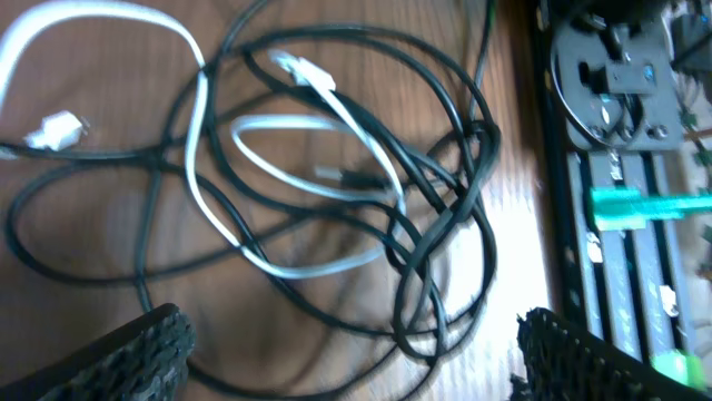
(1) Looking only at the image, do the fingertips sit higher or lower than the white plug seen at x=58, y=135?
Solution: Lower.
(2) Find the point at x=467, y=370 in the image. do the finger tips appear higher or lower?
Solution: Higher.
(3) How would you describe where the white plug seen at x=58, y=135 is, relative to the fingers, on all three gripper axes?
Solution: Left: 14.6cm, up: 2.4cm, forward: 10.0cm.
